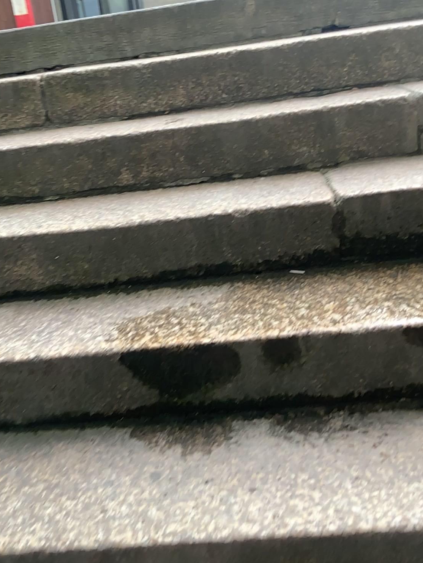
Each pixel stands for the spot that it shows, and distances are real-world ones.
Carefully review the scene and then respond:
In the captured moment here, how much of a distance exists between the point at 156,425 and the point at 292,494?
348mm

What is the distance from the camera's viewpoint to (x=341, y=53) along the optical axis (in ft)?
6.11

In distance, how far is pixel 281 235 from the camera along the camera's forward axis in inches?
57.7

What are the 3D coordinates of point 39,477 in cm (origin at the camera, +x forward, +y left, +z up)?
(113, 32, -36)

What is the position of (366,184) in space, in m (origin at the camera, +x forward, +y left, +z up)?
(1.47, -0.38, 0.24)

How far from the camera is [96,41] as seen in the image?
7.11 feet

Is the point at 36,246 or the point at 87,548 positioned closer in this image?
the point at 87,548

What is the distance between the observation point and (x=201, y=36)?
213cm

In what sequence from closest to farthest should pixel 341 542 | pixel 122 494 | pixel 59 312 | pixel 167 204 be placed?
pixel 341 542, pixel 122 494, pixel 59 312, pixel 167 204

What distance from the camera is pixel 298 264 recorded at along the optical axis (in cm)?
148

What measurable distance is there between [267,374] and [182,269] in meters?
0.40

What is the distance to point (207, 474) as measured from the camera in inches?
43.1

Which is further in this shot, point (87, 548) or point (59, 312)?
point (59, 312)

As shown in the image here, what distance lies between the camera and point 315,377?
1.23 metres

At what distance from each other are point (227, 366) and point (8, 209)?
2.85 feet

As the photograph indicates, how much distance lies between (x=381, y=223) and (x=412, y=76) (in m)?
0.67

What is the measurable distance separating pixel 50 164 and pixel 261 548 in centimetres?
121

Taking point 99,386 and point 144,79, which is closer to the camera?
point 99,386

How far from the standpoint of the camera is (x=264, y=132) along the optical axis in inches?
65.9

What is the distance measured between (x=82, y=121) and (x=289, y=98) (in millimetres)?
677

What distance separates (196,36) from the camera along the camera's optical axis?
2.14 metres

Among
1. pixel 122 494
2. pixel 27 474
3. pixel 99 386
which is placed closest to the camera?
pixel 122 494

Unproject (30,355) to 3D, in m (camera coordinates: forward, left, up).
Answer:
(1.27, 0.38, -0.15)
